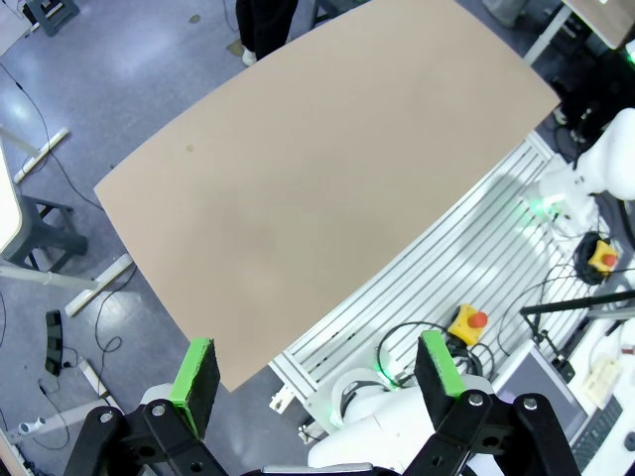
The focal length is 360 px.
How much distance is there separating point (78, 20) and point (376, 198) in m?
2.904

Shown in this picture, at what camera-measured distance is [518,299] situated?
0.879 m

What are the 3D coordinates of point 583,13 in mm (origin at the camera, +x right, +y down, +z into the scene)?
(1273, -1103, 1088)

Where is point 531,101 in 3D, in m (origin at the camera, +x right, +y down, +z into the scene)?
(0.616, -0.411, 0.843)

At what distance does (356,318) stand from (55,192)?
6.290 ft

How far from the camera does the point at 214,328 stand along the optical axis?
0.726m

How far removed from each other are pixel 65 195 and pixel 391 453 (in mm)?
2094

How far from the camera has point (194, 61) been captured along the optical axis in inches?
73.73

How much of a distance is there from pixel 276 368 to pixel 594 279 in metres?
0.975

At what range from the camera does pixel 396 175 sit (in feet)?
2.597

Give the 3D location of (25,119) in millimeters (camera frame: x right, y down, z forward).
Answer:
(-2052, -890, 1831)

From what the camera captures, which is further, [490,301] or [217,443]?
[217,443]

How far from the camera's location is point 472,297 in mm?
879

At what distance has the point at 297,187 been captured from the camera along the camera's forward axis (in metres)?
0.783

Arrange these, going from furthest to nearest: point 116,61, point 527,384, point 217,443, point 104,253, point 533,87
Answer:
1. point 116,61
2. point 104,253
3. point 217,443
4. point 533,87
5. point 527,384

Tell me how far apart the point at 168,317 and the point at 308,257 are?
1140 millimetres

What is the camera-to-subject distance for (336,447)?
465 mm

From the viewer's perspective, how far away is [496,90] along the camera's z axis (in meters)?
0.845

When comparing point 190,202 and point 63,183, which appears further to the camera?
point 63,183

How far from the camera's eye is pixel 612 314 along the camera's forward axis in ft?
2.441

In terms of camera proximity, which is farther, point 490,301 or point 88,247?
point 88,247

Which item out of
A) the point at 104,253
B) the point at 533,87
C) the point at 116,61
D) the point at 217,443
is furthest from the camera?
the point at 116,61

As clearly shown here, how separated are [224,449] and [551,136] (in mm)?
2498
